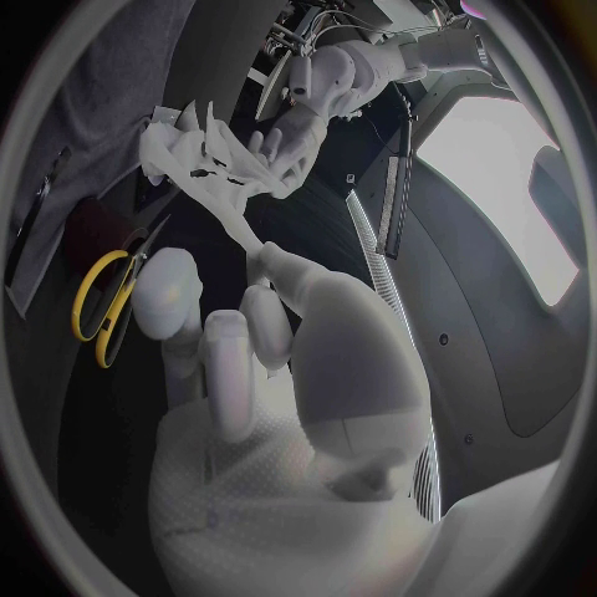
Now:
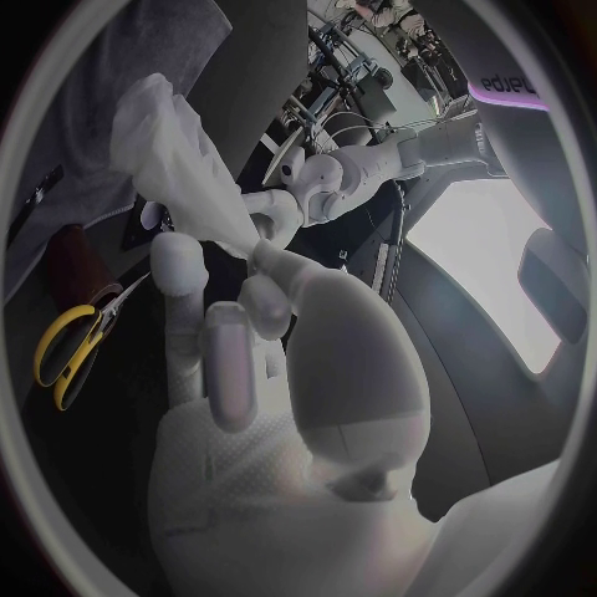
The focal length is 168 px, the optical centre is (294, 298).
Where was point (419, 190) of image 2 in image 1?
[427, 105]
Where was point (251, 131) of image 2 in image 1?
[240, 65]
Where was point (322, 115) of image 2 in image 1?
[310, 34]
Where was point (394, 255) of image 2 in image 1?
[405, 168]
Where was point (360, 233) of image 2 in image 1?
[366, 153]
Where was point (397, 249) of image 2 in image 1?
[407, 161]
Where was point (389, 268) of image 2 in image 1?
[400, 183]
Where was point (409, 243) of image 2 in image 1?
[420, 159]
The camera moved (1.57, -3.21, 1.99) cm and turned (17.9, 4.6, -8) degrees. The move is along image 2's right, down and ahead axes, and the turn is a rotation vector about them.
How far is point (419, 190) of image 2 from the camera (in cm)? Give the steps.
In image 1: (427, 105)
Lens distortion: too large to triangulate
Depth by eye ≈ 194.6 cm
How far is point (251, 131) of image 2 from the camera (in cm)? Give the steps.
In image 1: (240, 65)
Lens distortion: too large to triangulate
Depth by eye ≈ 43.0 cm
